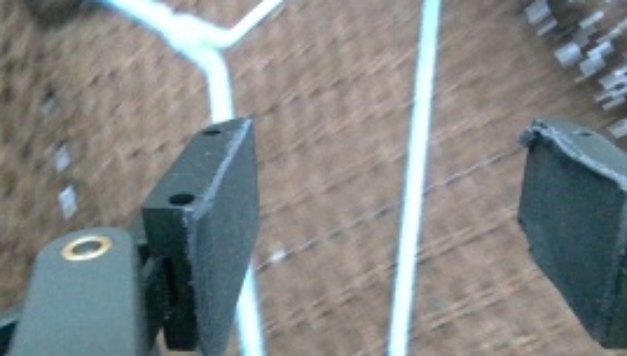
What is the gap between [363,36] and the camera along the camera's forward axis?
272mm

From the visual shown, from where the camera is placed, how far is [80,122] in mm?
252

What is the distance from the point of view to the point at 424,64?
0.261 metres

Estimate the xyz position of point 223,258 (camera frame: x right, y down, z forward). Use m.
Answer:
(-0.016, 0.014, 0.091)

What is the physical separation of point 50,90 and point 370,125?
15.6 centimetres

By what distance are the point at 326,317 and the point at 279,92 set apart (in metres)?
0.114

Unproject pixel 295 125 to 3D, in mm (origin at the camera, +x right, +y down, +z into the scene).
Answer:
(-8, -25, 248)

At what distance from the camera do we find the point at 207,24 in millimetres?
278

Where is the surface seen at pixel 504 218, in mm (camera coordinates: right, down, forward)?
(86, 18, 222)

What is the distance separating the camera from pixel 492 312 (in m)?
0.203

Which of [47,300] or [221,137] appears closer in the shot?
[47,300]

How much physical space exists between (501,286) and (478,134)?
0.246 ft

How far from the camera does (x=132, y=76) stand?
264 millimetres

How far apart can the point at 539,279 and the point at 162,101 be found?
0.194m

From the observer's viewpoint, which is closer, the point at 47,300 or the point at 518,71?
the point at 47,300

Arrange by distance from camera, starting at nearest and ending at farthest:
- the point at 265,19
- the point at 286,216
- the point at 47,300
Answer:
the point at 47,300
the point at 286,216
the point at 265,19

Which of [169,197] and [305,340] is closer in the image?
[169,197]

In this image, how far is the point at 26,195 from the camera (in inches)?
7.89

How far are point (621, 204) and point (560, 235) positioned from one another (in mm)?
22

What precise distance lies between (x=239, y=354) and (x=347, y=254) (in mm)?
60

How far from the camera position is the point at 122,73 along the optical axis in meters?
0.265

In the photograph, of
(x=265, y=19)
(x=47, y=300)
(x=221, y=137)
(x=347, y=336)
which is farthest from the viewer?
(x=265, y=19)

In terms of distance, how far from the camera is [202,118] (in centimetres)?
25.2
